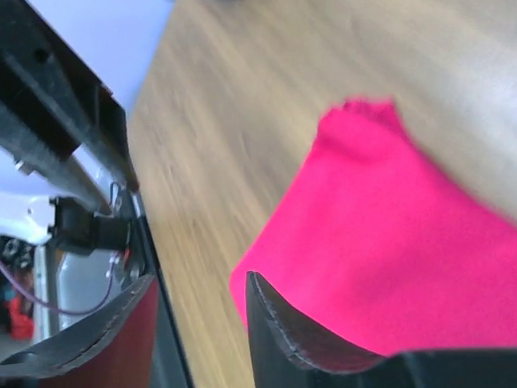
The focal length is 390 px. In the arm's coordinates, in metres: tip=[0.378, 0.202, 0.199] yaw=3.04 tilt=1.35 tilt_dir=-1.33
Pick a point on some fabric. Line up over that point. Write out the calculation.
Fabric: at (374, 244)
Spot straight below the gripper: (430, 302)
Gap right in the image ≈ -0.031 m
Gap up in the image ≈ 0.043 m
Image right, in the arm's axes = (cos(yaw), sin(yaw)) = (cos(3.04), sin(3.04)) = (-0.995, 0.101)
Image up, in the arm's axes = (-sin(yaw), cos(yaw)) = (-0.101, -0.995)
Move = gap right × image right + gap up × image up = -0.031 × (-0.995, 0.101) + 0.043 × (-0.101, -0.995) = (0.027, -0.046) m
New position = tip + move = (0.378, 0.202) + (0.027, -0.046) = (0.405, 0.156) m
Length of the move = √(0.027² + (-0.046)²) = 0.053 m
Lined up before the move (within 0.02 m)? 0.053 ≥ 0.02, so no
